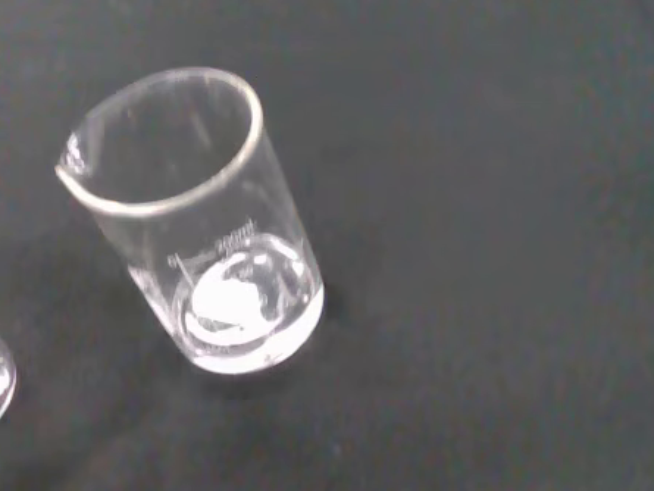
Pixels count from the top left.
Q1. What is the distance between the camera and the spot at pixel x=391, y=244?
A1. Estimated at 36.5 centimetres.

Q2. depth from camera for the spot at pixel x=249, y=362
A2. Looks like 33.0 centimetres.

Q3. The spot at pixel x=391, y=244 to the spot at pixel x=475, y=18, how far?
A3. It's about 14.9 centimetres.

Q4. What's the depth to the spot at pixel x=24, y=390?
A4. Roughly 35.8 centimetres.

